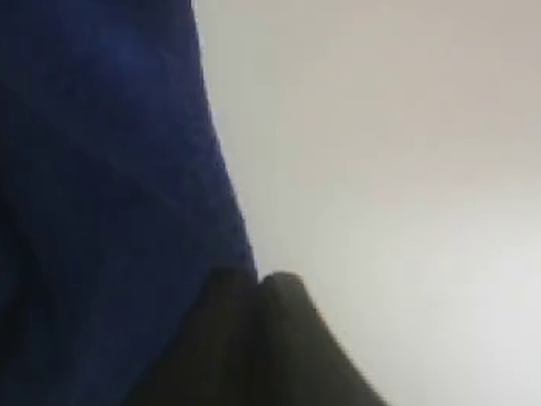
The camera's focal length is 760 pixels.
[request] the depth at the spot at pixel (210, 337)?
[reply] 9.5 cm
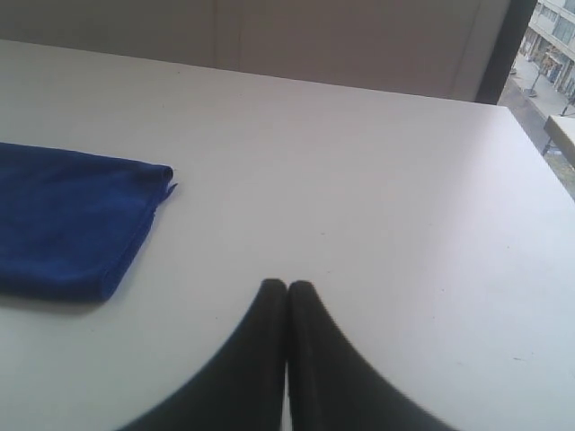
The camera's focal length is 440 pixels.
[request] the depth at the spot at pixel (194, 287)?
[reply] 32.8 cm
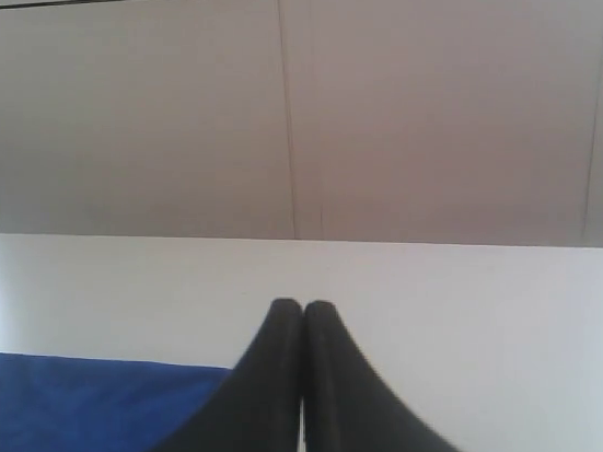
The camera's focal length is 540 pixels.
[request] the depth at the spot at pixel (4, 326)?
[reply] 59.8 cm
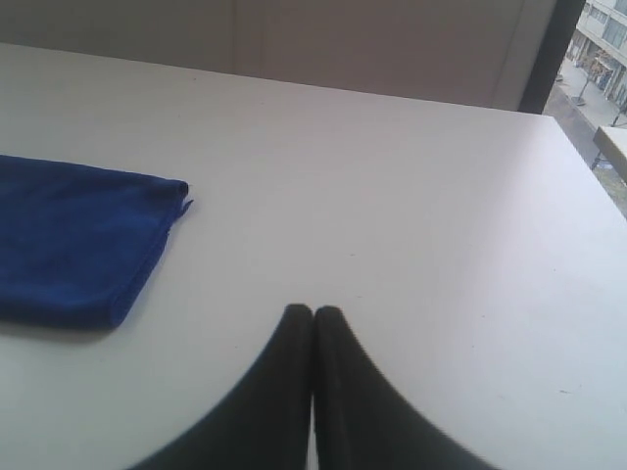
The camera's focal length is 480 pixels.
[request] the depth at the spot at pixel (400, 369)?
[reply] 30.5 cm
